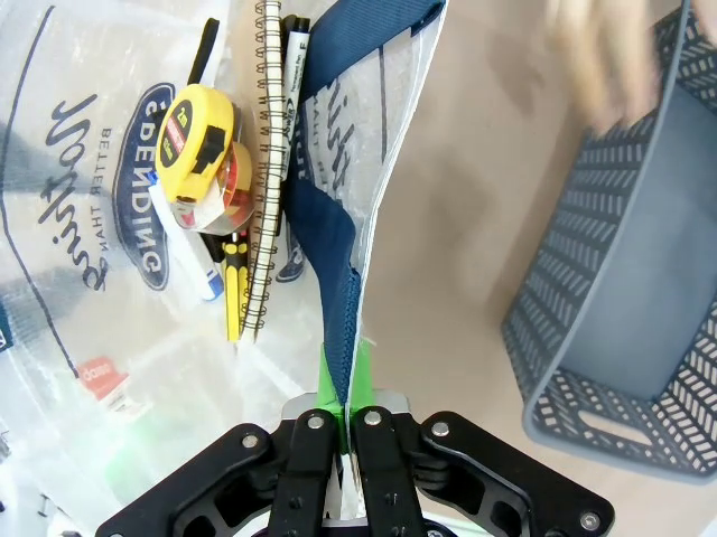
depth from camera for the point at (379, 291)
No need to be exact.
Maybe 33cm.

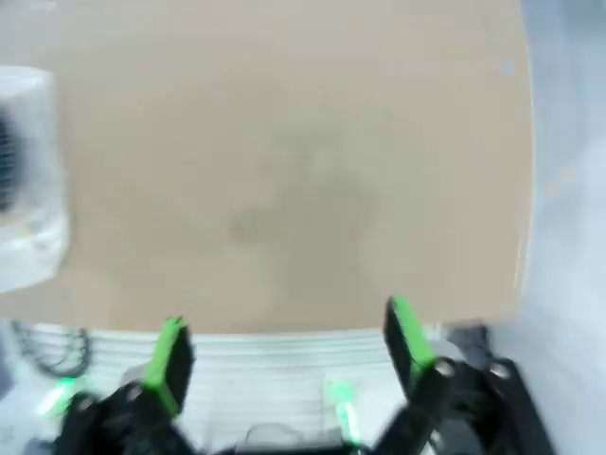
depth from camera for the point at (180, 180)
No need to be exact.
Maybe 42cm.

